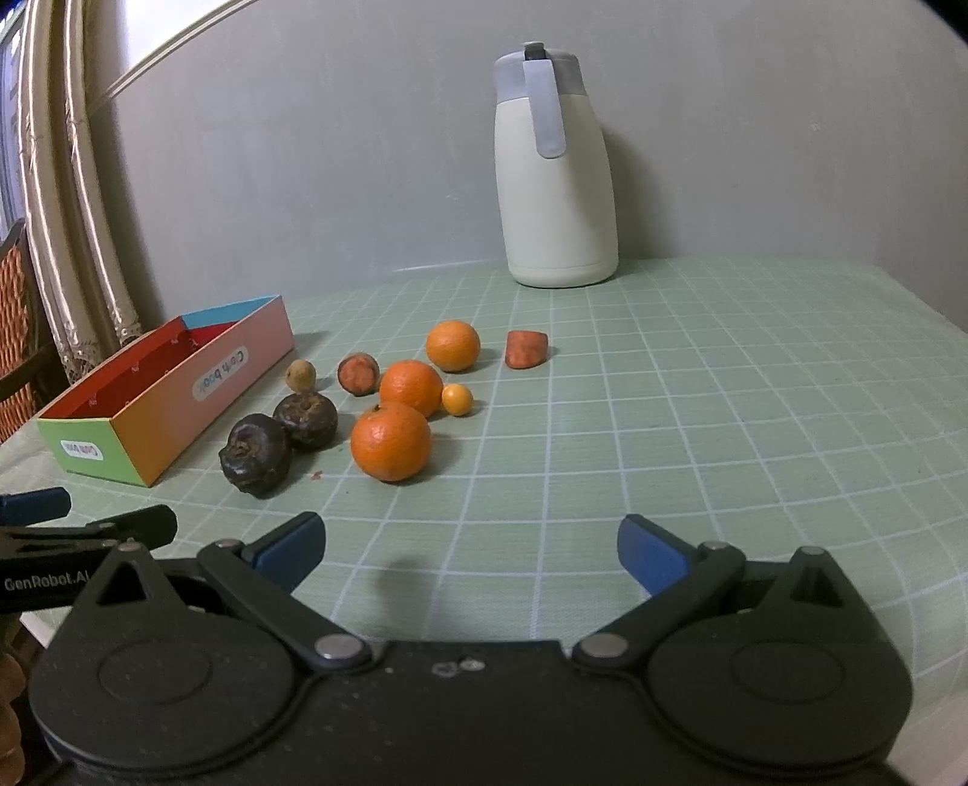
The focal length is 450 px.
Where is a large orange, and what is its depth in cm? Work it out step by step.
Pixel: (391, 435)
Edges: (354, 460), (427, 424)
Span in the image = √((427 − 354)² + (460 − 424)²) = 81 px
Physical span ≈ 4.1 cm
Depth = focal length × physical span / span in the image = 450 × 4.1 / 81 = 22.8 cm
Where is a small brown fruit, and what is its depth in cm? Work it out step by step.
Pixel: (357, 372)
Edges: (358, 352), (358, 396)
Span in the image = 396 − 352 = 44 px
Physical span ≈ 3.1 cm
Depth = focal length × physical span / span in the image = 450 × 3.1 / 44 = 31.7 cm
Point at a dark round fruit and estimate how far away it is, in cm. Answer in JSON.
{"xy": [257, 457], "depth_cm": 23.1}
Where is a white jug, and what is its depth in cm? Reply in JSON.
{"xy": [556, 198], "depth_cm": 40.9}
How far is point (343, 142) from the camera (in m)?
0.538
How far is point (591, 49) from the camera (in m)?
0.414
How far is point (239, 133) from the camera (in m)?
0.545
